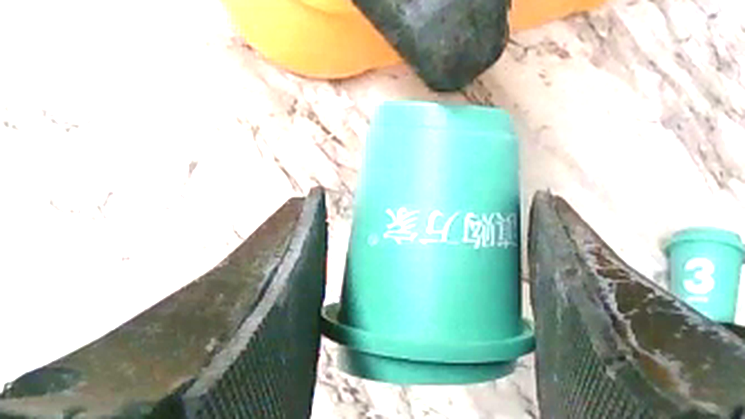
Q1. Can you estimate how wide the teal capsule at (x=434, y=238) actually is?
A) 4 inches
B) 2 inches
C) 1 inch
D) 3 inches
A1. C

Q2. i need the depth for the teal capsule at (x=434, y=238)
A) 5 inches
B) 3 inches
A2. A

